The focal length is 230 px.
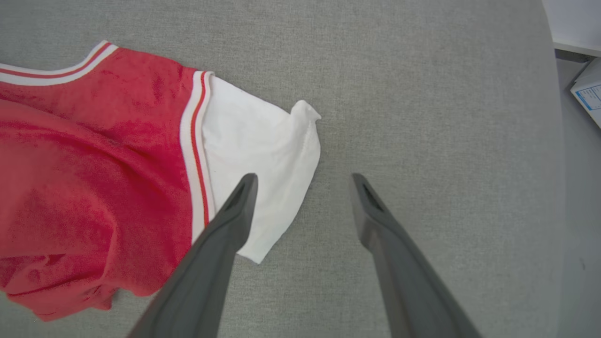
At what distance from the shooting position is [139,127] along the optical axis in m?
0.18

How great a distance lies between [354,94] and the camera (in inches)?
8.25

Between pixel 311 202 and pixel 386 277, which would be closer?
pixel 386 277

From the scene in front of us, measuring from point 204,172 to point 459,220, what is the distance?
0.763ft

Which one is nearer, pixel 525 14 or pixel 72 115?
pixel 72 115

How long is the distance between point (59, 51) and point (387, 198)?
32.8 centimetres

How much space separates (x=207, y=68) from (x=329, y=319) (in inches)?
9.75

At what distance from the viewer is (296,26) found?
212 millimetres

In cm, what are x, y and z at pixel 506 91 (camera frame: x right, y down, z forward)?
(21.4, -7.8, 22.7)

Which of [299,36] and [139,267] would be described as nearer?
[139,267]

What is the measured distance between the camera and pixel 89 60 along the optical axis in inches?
7.57

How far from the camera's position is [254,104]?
0.19 meters

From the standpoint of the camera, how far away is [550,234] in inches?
8.62

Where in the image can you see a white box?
(587, 89)

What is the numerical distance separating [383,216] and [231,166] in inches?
5.37

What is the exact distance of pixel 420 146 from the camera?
0.21m

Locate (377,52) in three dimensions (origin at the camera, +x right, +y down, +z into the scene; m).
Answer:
(0.074, -0.109, 0.215)

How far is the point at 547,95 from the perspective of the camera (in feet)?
0.77
